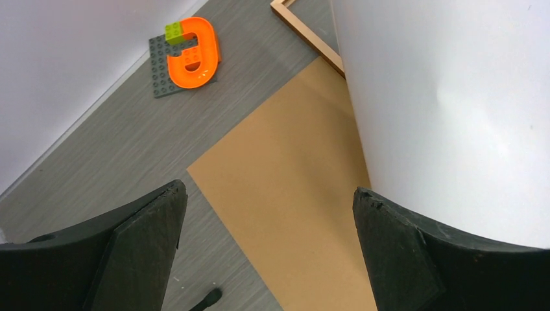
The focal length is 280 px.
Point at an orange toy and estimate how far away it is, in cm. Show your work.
Pixel: (191, 66)
Opposite edges: (182, 87), (208, 22)
Apparent size = √((208 − 182)² + (87 − 22)²) = 70 px
True size ≈ 13.1 cm
Distance from the camera = focal length × true size ÷ apparent size = 280 × 13.1 ÷ 70 = 52.4 cm
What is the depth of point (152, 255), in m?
0.107
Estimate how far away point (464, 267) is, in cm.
6.2
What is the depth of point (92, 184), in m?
0.529
